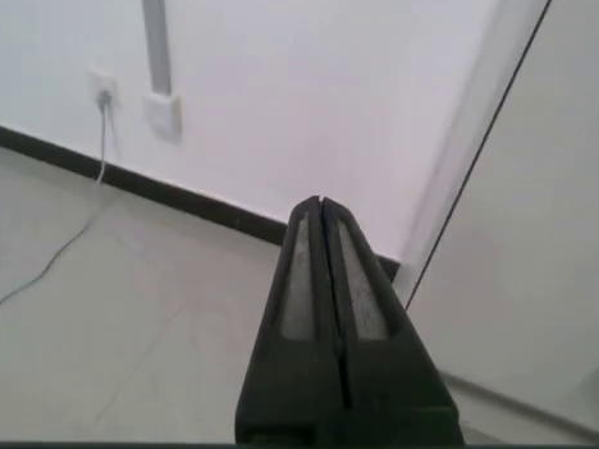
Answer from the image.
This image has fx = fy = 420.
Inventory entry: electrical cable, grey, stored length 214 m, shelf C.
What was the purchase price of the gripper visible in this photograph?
The photograph cannot show that.
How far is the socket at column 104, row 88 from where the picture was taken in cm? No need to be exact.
79
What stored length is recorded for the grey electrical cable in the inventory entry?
The recorded stored length is 214 m.
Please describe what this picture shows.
The picture shows a dark gripper in front of a pale floor and a white wall with a dark baseboard, wall-mounted electrical fittings with a cable, and a large pale panel on the right.
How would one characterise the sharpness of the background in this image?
The background appears somewhat soft and lacks fine detail.
